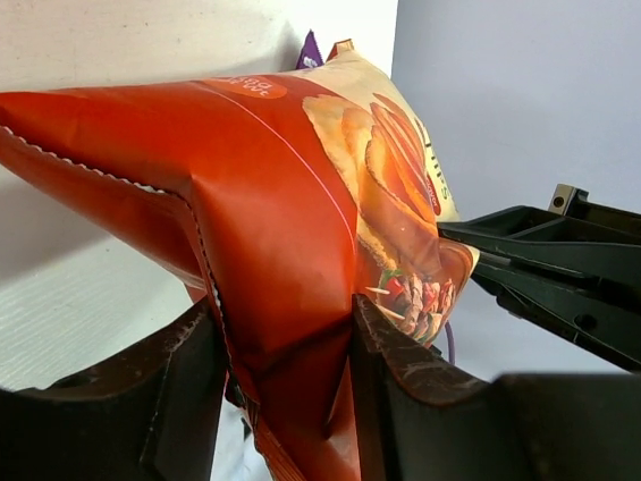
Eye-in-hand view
Of the point at 612,61 and the point at 281,140, is the latter farther from the camera? Write 1 for yes and 0 for no.
0

Of the point at 222,478 and the point at 271,176, which one is farther from the camera?
point at 222,478

What's the as-the-crow-flies distance from the point at 338,202 to the point at 612,61? [metres] A rough figure will do. Number only.
0.51

How far does the camera sit from the point at 338,202? [metres] A rough figure will do. Number only.
0.15

depth of the point at 247,327
[metres] A rough figure will do. Number only.
0.12

Distance from camera to the point at 263,111: does it exceed 0.06 m? Write 1 for yes and 0 for no.
1

Judging from the image, how far is the point at 247,327 from the point at 222,478? [metres] A rough figure will do. Number only.
0.40

